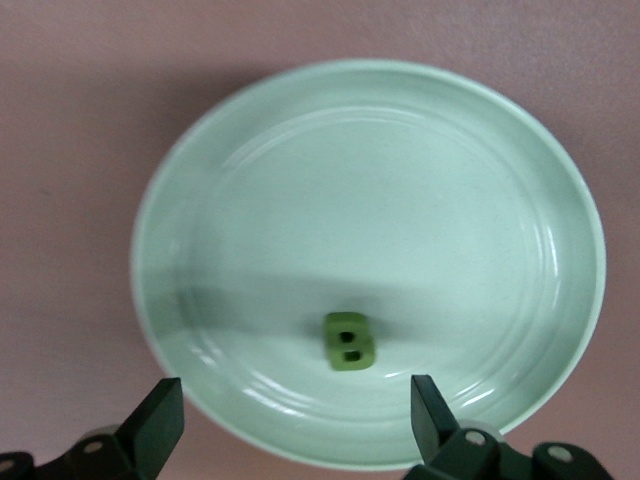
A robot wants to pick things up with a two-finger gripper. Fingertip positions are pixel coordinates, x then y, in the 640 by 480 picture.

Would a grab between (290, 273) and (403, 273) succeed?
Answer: No

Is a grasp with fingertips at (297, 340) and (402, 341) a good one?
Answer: Yes

